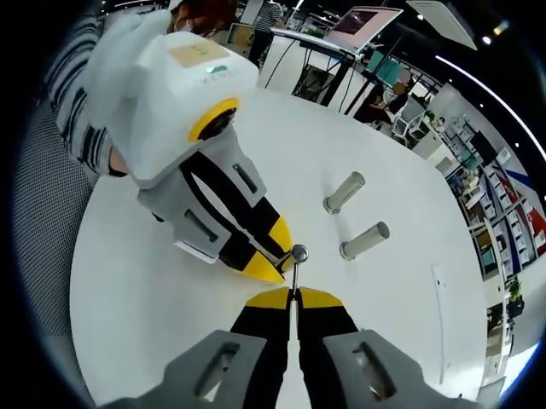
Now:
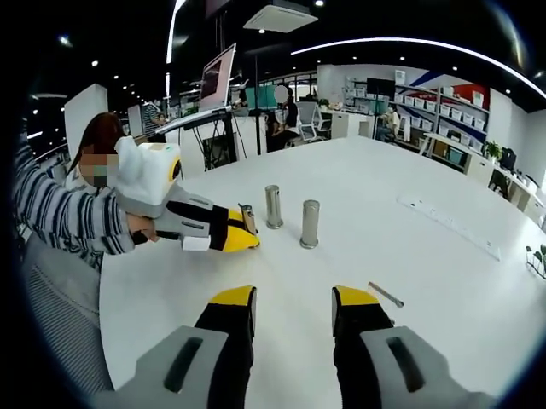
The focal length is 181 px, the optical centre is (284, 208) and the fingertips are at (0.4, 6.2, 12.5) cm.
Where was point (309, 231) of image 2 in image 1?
[357, 246]
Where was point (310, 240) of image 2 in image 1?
[351, 253]
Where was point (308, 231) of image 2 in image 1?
[357, 246]
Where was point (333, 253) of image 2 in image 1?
[360, 277]
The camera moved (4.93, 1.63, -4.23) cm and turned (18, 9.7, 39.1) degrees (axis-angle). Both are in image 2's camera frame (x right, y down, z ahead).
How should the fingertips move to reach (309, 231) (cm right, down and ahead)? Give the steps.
In image 1: (357, 246)
Lens distortion: too large to triangulate
Depth by eye ≈ 22.5 cm
Right of the camera = (x - centre x) · depth / focal length = (309 - 284) · 22.5 / 181 = 3.1 cm
Down from the camera = (y - centre y) · depth / focal length = (231 - 208) · 22.5 / 181 = 2.9 cm
From the fingertips = (right, down, depth) - fingertips = (3.1, 2.9, 22.5) - (0.4, 6.2, 12.5) = (2.7, -3.3, 10.0) cm
Would closing now pinch that exact spot? no
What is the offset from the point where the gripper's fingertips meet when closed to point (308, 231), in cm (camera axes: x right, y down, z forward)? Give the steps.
In image 1: (357, 246)
Lens distortion: too large to triangulate
Depth by eye ≈ 22.5 cm
Right of the camera = (x - centre x) · depth / focal length = (308 - 284) · 22.5 / 181 = 3.0 cm
Down from the camera = (y - centre y) · depth / focal length = (231 - 208) · 22.5 / 181 = 2.9 cm
From the fingertips = (right, down, depth) - fingertips = (3.0, 2.9, 22.5) - (0.4, 6.2, 12.5) = (2.6, -3.3, 10.0) cm
Would closing now pinch that exact spot? no
